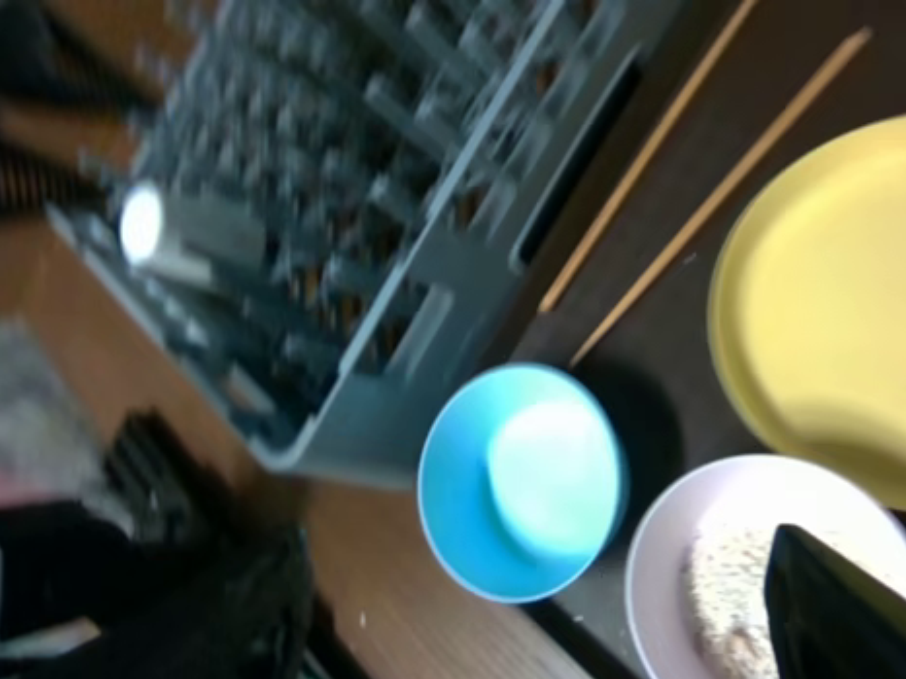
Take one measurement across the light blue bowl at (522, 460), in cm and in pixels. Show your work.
Physical size ≈ 12.2 cm
Edge pixels: (440, 562), (597, 406)
Apparent size = √((597 - 440)² + (562 - 406)²) = 221 px
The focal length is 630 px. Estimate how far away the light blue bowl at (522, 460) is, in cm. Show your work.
Depth = focal length · physical size / apparent size = 630 · 12.2 / 221 = 34.8 cm
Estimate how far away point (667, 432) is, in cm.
34.2
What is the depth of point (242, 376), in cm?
42.9
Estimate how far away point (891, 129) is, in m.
0.307
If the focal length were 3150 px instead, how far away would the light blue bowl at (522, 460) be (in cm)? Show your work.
Depth = focal length · physical size / apparent size = 3150 · 12.2 / 221 = 173.9 cm
